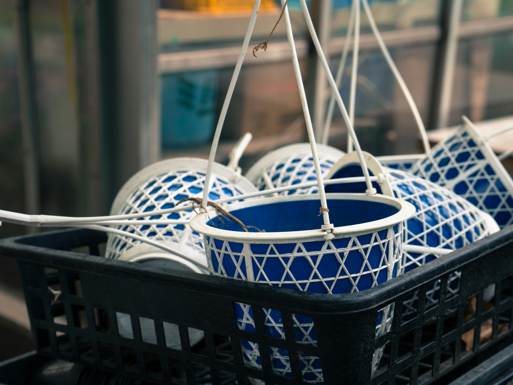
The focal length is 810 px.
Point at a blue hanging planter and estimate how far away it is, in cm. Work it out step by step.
Location: (305, 256)
Opposite edges: (213, 273), (412, 214)
Span in the image = sqrt((412 - 213)^2 + (273 - 214)^2) = 208 px
Real span ≈ 17.4 cm
Distance from the camera = focal length * real span / span in the image = 810 * 17.4 / 208 = 67.8 cm
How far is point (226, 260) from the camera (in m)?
0.69
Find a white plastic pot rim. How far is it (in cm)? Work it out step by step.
Location: (307, 233)
Opposite edges: (192, 228), (415, 212)
Span in the image = sqrt((415 - 192)^2 + (228 - 212)^2) = 224 px
Real span ≈ 18.0 cm
Distance from the camera = focal length * real span / span in the image = 810 * 18.0 / 224 = 65.1 cm
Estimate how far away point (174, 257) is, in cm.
76.1
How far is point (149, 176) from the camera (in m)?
0.88
